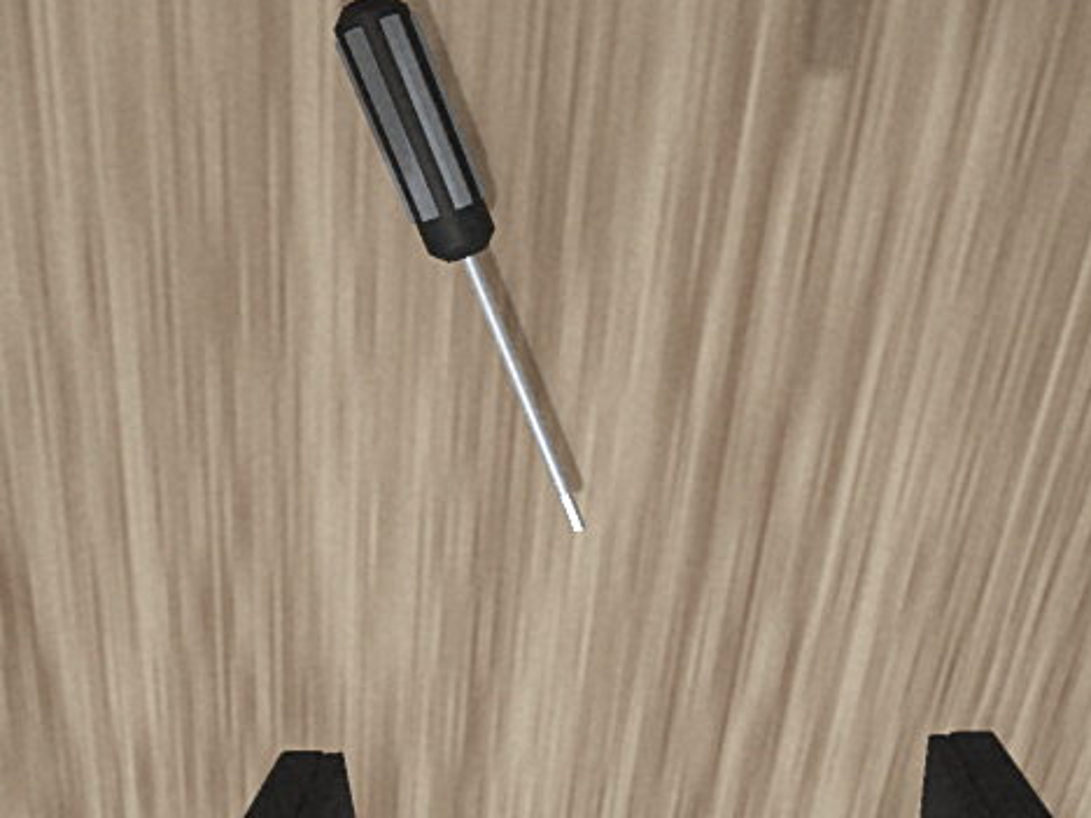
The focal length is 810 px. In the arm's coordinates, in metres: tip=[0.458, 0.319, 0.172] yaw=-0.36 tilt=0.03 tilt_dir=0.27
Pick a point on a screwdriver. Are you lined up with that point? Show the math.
Screwdriver: pixel (432, 171)
Going straight down, the gripper lands at: (611, 452)
Gap right in the image ~ -0.032 m
Gap up in the image ~ 0.069 m
Image right, in the arm's axes = (cos(yaw), sin(yaw)) = (cos(-0.36), sin(-0.36)) = (0.936, -0.352)
Image up, in the arm's axes = (-sin(yaw), cos(yaw)) = (0.352, 0.936)
Move = gap right * image right + gap up * image up = -0.032 * (0.936, -0.352) + 0.069 * (0.352, 0.936) = (-0.006, 0.076) m
Goal = tip + move = (0.458, 0.319) + (-0.006, 0.076) = (0.452, 0.395) m
Length of the move = sqrt((-0.006)**2 + 0.076**2) = 0.076 m
Lined up (within 0.02 m)? 0.076 >= 0.02, so no
